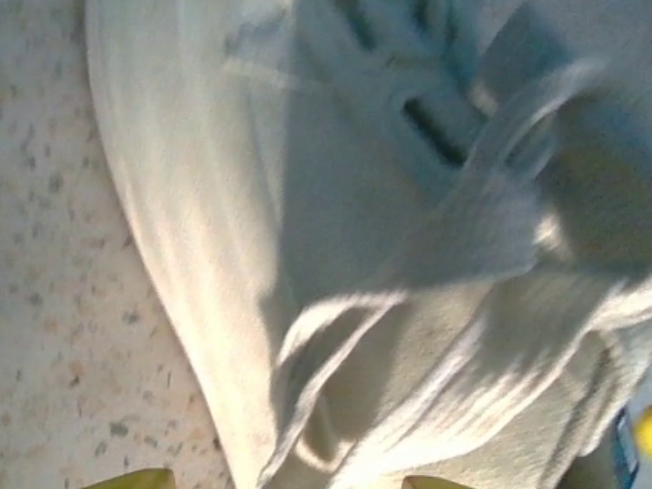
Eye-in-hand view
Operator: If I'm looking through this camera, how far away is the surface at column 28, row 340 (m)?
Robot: Roughly 0.122 meters from the viewpoint.
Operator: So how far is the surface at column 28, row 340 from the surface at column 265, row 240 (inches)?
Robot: roughly 2.2 inches
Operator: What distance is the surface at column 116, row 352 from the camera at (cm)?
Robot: Close to 13.6 centimeters.
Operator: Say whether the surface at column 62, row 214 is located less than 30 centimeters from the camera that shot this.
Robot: yes
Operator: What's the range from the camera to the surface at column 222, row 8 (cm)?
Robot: Close to 11.6 centimeters.
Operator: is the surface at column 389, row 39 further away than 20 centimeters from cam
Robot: no
